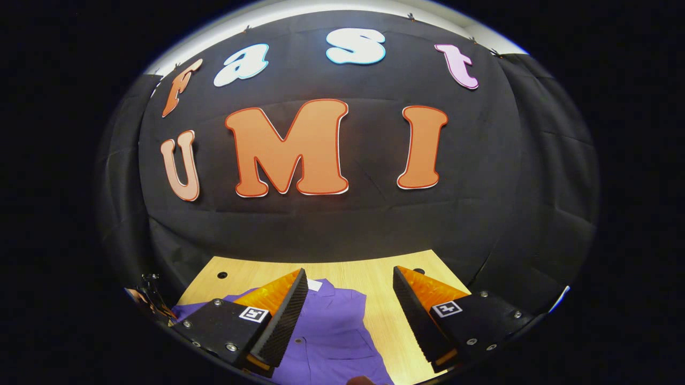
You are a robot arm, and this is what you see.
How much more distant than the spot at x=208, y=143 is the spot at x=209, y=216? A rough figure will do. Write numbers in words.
Five inches.
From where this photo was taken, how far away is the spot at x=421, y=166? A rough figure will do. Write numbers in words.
Nineteen inches.
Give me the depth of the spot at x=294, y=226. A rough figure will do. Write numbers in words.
Twenty-two inches.
